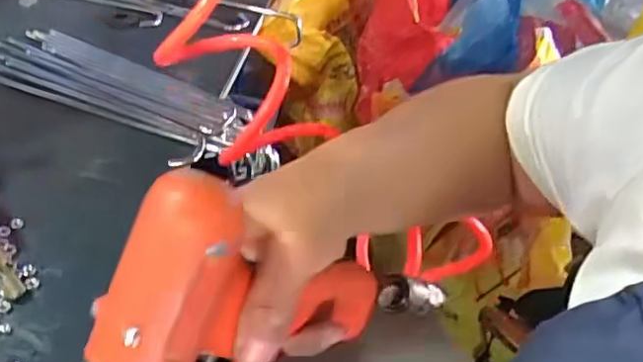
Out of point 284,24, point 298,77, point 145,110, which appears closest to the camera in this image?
point 145,110

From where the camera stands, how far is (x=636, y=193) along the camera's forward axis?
285mm

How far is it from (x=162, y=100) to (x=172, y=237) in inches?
18.57

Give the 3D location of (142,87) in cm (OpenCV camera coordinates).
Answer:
(-20.1, -10.4, 67.9)

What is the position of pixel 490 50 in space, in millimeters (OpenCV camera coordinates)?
(309, -247, 1296)

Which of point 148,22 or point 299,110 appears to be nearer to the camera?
point 148,22

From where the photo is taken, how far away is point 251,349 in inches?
10.05

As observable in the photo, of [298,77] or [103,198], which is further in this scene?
[298,77]

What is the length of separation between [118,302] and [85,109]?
18.49 inches

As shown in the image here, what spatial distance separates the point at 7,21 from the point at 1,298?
498 mm

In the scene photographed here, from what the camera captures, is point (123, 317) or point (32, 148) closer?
point (123, 317)

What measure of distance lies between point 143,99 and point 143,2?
25.6 centimetres

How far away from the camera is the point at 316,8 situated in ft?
3.472

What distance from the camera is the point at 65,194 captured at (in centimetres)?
53.7

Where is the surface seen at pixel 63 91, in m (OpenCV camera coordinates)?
(-0.286, -0.100, 0.658)

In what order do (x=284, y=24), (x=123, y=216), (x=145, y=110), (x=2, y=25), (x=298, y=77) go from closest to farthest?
(x=123, y=216) < (x=145, y=110) < (x=2, y=25) < (x=284, y=24) < (x=298, y=77)

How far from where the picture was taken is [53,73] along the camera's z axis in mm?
685

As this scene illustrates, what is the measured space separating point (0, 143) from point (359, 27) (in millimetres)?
824

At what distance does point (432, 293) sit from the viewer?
1.223 feet

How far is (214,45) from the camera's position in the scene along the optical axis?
41.7cm

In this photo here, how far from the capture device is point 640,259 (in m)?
0.272

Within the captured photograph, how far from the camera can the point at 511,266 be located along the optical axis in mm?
1176

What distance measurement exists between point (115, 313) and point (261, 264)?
63 mm
